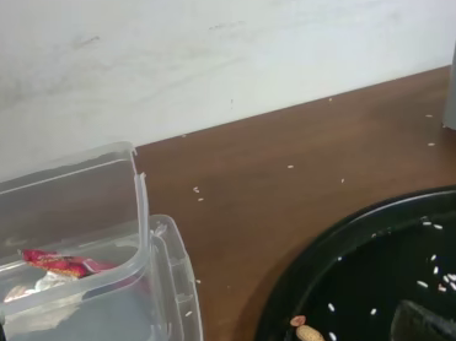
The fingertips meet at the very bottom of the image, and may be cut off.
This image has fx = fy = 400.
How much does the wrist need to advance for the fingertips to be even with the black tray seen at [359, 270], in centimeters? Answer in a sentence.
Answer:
In the gripper's forward direction, the gap from the tips to the black tray seen at [359, 270] measures 18.2 cm.
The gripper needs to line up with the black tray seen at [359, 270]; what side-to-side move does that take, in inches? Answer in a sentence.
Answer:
The TCP must translate sideways to align with the black tray seen at [359, 270], by 5.0 in to the right.
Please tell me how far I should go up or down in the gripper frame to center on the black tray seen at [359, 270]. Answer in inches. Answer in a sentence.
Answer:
In the gripper frame, the vertical correction needed to align with the black tray seen at [359, 270] is 5.0 in down.
